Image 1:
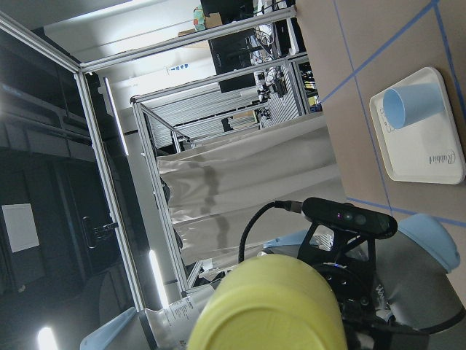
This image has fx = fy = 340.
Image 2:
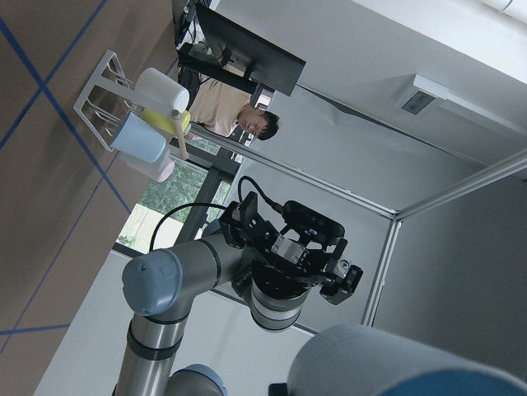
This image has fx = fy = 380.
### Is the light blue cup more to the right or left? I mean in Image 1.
right

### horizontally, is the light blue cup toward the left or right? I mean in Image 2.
left

